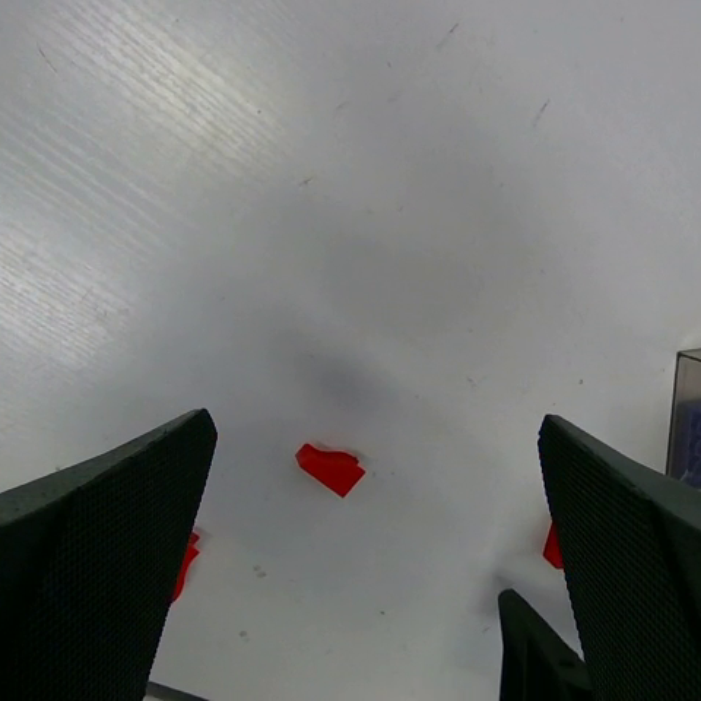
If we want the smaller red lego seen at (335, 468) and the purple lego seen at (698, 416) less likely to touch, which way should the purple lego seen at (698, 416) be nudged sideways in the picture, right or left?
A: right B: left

A

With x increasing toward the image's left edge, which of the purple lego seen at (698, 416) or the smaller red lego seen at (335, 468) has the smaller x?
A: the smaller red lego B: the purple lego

B

